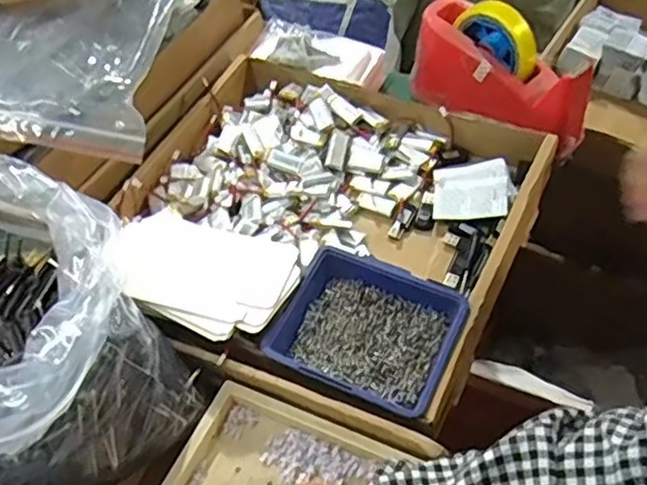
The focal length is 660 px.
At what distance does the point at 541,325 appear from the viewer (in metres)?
1.248

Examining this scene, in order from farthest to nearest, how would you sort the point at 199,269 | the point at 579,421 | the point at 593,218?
the point at 593,218 → the point at 199,269 → the point at 579,421

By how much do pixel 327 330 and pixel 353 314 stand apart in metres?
0.029

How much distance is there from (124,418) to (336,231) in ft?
0.913

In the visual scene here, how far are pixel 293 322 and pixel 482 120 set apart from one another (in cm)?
30.3

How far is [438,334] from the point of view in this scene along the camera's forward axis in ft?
1.827

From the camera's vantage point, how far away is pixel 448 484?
0.377 meters

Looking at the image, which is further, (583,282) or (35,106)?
(583,282)

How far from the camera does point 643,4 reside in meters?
1.115

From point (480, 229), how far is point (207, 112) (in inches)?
12.79

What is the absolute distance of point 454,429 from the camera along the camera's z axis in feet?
3.686

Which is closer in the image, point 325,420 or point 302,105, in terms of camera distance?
point 325,420

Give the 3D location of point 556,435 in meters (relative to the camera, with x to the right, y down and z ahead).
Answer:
(0.128, 0.106, 0.357)

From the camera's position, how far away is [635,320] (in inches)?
44.52

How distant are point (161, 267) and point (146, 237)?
0.044 meters

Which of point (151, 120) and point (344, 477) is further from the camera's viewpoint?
point (151, 120)

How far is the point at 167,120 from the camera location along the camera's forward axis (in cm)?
71.9

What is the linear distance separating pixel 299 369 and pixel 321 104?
328 millimetres

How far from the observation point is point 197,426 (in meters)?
0.527

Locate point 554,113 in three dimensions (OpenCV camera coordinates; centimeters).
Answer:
(23.6, -13.1, 68.4)

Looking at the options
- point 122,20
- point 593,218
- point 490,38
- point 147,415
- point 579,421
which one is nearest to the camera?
point 579,421

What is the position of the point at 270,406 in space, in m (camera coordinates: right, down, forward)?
(-0.044, 0.136, 0.539)

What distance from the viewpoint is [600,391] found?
1135 mm
